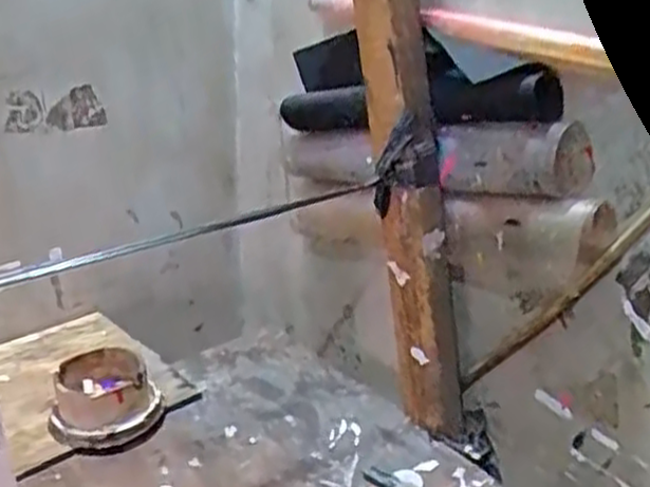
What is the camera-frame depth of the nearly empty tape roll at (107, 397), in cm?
71.8
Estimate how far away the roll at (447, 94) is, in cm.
65.7
